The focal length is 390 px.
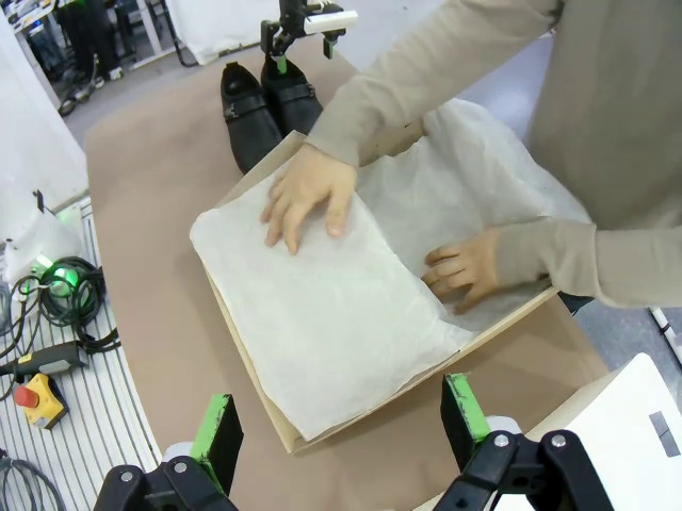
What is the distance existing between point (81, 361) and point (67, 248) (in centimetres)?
24.8

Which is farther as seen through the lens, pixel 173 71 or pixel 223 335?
pixel 173 71

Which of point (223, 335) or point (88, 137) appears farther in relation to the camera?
point (88, 137)

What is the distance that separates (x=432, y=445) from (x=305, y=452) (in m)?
0.152

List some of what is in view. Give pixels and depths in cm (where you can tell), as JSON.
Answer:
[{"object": "cardboard box", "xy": [509, 320]}, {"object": "yellow emergency stop", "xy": [38, 397], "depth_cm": 49.8}]

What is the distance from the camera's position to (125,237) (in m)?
0.633

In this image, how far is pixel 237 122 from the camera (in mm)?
620

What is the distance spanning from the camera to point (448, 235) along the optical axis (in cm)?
51.3

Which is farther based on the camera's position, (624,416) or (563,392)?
(563,392)

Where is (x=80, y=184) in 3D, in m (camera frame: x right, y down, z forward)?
(-0.694, -0.227, 0.886)

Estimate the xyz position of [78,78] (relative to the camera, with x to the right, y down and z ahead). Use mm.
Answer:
(-1939, -1434, 2230)

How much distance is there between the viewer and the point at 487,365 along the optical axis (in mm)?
444

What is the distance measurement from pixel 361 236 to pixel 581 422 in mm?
309

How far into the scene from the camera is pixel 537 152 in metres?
0.506

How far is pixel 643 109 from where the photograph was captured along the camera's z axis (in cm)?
28.9

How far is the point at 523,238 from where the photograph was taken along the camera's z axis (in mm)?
387

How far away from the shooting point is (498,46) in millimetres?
371

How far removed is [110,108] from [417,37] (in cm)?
238.4
